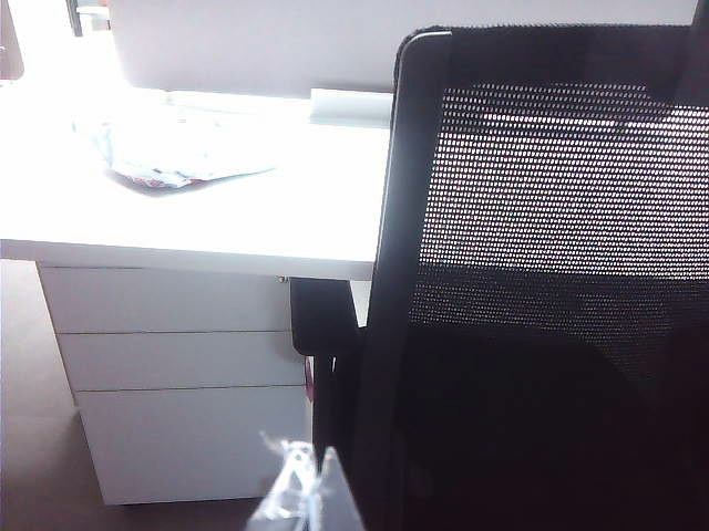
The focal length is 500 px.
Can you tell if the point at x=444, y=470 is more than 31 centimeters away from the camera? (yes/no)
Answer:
yes
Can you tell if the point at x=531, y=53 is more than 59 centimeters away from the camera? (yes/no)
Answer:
no
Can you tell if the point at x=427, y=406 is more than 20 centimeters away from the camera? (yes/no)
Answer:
yes
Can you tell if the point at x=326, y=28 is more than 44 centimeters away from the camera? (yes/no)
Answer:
yes
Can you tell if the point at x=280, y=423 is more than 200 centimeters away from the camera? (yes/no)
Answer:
no
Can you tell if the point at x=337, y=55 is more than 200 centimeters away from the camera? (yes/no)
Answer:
no
